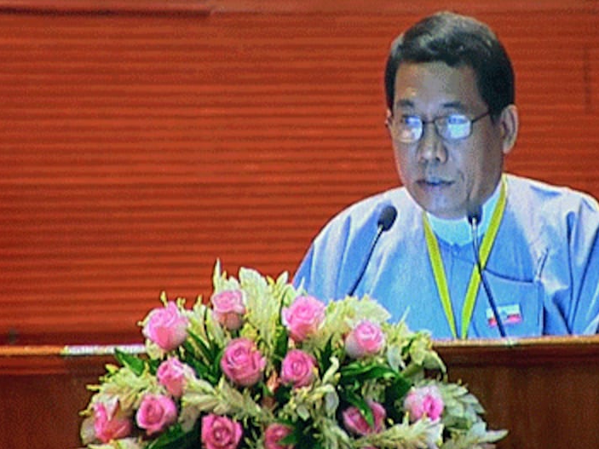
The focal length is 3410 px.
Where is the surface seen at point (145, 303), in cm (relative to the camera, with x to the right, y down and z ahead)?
(-37, 19, 819)

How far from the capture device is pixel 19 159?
26.6 ft

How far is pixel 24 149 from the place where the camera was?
8104 mm

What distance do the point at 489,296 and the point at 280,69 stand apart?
3.56 ft

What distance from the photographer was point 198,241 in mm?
8133

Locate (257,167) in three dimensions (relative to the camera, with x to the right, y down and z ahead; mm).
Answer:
(-100, -136, 8141)

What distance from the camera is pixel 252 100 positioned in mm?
8134

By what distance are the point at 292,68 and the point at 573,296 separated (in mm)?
1229

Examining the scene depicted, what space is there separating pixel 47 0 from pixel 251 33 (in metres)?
0.49

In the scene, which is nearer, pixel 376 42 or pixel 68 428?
pixel 68 428

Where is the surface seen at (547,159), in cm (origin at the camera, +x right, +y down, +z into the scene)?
(58, -15, 805)

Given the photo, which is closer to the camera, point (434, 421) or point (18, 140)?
point (434, 421)

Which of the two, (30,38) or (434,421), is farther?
(30,38)

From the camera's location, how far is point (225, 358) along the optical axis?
18.1 ft

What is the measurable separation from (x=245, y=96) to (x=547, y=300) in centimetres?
123

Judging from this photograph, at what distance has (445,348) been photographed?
19.6 feet

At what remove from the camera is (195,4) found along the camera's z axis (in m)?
8.11

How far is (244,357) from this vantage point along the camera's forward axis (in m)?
5.50

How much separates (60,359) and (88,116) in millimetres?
2223

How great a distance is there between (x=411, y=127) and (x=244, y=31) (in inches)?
33.6

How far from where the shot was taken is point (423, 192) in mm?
7429
